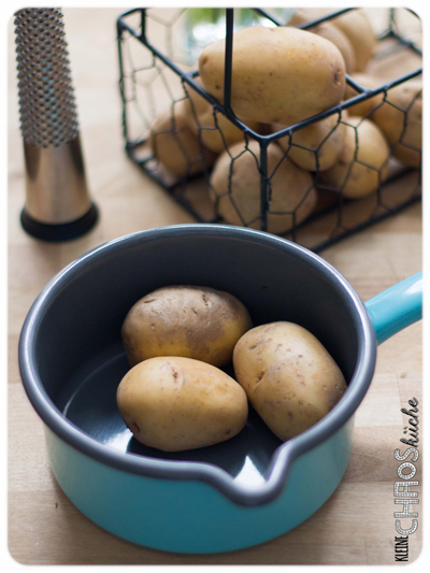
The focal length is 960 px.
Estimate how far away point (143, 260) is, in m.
0.598
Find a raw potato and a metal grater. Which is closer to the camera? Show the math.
Raw potato: pixel (276, 73), depth: about 61.3 cm
Metal grater: pixel (49, 130), depth: about 67.9 cm
Comparison: 61.3 < 67.9
Closer: raw potato
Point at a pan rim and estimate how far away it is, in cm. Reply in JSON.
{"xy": [202, 469], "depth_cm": 46.5}
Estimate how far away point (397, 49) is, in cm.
86.8
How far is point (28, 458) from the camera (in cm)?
57.2
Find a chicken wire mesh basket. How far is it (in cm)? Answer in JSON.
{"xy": [272, 153], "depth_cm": 66.8}
